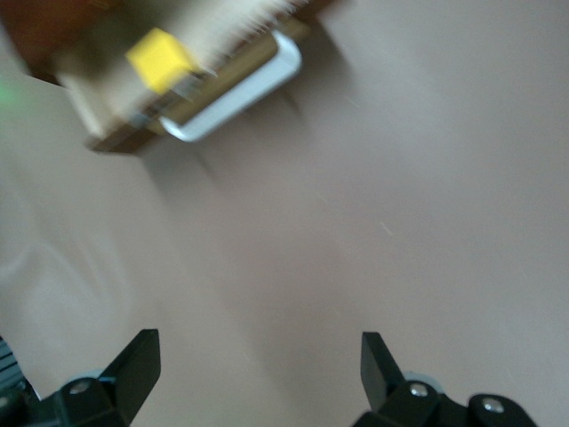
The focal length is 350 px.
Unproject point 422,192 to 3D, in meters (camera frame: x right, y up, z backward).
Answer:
(0.192, 0.031, -0.484)

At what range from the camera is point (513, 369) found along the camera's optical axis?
0.477 metres

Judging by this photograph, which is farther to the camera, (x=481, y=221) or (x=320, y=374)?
(x=320, y=374)

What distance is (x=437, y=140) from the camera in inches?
18.68

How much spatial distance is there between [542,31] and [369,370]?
1.690 ft

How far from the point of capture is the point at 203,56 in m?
0.407

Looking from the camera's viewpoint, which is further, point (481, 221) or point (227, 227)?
point (227, 227)

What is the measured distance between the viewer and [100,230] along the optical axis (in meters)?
0.608

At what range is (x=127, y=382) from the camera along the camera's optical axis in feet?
0.393

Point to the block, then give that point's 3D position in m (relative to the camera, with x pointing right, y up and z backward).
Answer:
(161, 58), at (-0.136, 0.170, -0.370)

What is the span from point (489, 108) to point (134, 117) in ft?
1.464

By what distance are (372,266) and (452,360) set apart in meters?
0.177

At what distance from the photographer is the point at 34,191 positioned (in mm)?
633

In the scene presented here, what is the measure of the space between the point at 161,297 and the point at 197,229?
0.462 ft

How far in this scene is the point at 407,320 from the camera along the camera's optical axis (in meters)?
0.504

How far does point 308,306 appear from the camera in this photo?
0.535 metres

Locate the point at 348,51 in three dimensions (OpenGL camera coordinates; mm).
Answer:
(89, 234, -490)

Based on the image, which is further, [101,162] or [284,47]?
[101,162]
